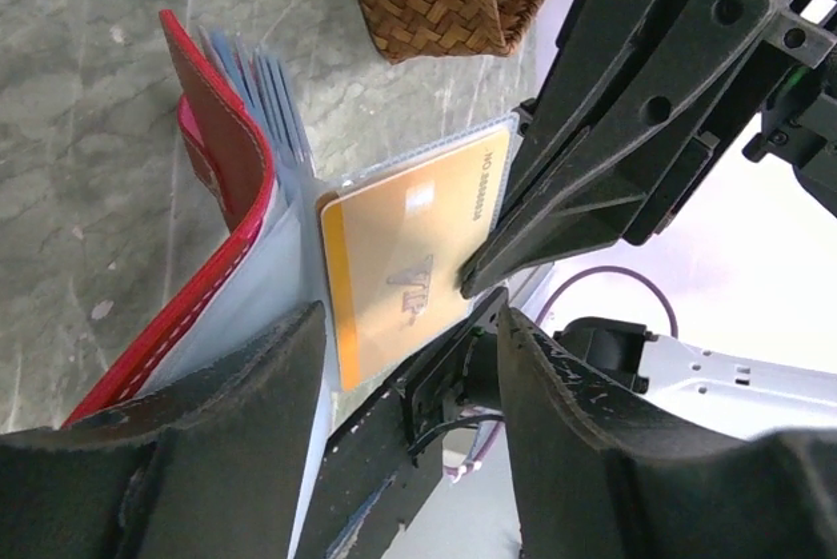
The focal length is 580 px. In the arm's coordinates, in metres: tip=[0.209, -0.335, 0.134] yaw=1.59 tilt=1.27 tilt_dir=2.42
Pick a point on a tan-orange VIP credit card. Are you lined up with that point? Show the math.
Tan-orange VIP credit card: at (404, 230)
Where the gripper would land, going straight down: (362, 309)
Error right in the picture: about -0.001 m
Error up in the picture: about 0.022 m
Picture right, in the arm's axes = (cos(yaw), sin(yaw)) = (cos(1.59), sin(1.59)) = (-0.019, 1.000)
Picture up, in the arm's axes = (-sin(yaw), cos(yaw)) = (-1.000, -0.019)
Move = error right * picture right + error up * picture up = -0.001 * (-0.019, 1.000) + 0.022 * (-1.000, -0.019) = (-0.022, -0.001) m
New position = tip + move = (0.209, -0.335) + (-0.022, -0.001) = (0.187, -0.336) m
Length of the move = sqrt((-0.022)^2 + (-0.001)^2) = 0.022 m
Lined up (within 0.02 m)? 0.022 >= 0.02, so no
